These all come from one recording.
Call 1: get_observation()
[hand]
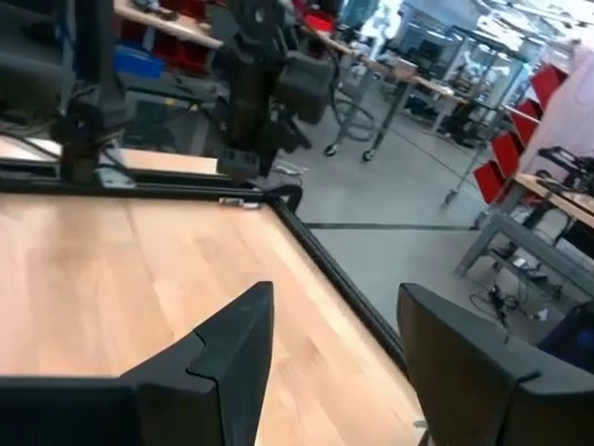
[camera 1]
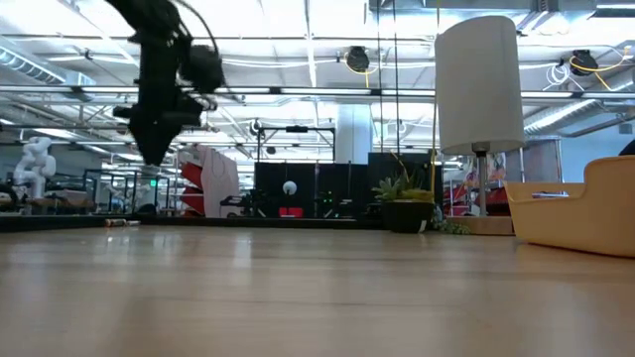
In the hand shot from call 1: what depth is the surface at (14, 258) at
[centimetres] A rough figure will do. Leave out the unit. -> 49
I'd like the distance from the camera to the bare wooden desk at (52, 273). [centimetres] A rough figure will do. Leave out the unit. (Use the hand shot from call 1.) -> 50
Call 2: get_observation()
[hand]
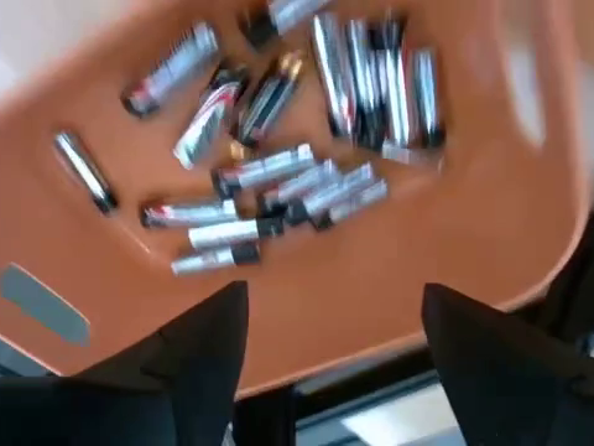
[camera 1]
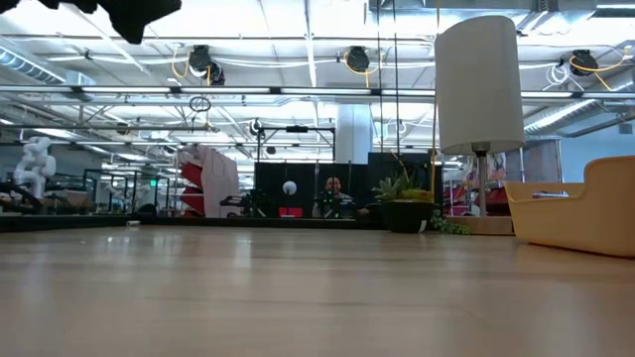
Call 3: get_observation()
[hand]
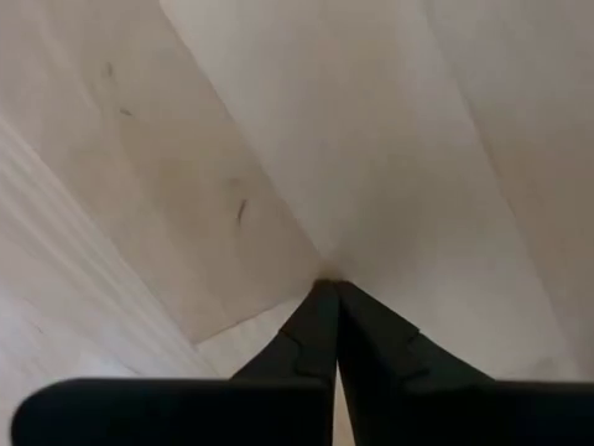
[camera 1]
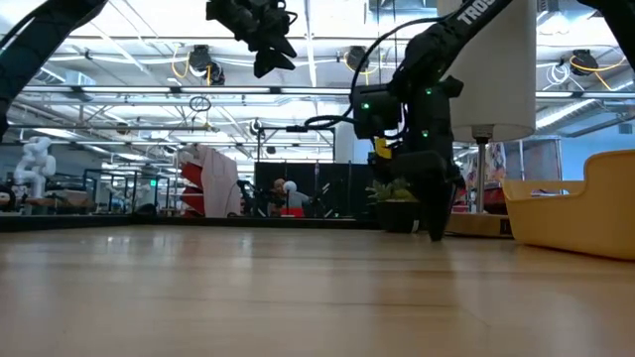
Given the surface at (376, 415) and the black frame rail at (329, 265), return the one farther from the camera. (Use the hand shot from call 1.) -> black frame rail at (329, 265)
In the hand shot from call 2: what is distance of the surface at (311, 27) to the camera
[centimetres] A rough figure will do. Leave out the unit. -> 16
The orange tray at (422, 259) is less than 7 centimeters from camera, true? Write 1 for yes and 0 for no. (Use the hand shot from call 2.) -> 0
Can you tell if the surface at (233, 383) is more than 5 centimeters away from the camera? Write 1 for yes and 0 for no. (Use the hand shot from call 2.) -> 1
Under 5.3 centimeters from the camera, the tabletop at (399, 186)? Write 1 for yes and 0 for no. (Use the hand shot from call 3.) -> 0
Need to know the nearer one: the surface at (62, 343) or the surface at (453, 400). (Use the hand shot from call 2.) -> surface at (453, 400)
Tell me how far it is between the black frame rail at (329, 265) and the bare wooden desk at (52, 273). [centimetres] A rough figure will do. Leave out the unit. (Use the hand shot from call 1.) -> 43
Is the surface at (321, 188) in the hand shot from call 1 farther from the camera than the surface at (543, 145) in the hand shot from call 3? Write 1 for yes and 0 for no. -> 1
